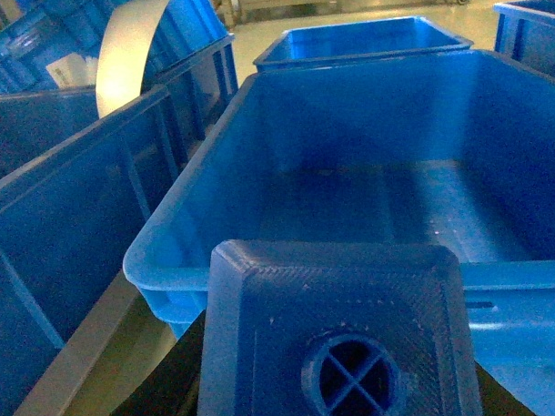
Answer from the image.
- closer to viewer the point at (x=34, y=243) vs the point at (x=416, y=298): the point at (x=416, y=298)
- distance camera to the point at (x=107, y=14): 56.0 cm
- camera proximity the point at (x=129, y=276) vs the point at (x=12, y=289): the point at (x=129, y=276)
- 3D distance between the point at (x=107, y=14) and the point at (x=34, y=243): 40.7 cm
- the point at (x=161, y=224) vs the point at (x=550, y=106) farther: the point at (x=550, y=106)
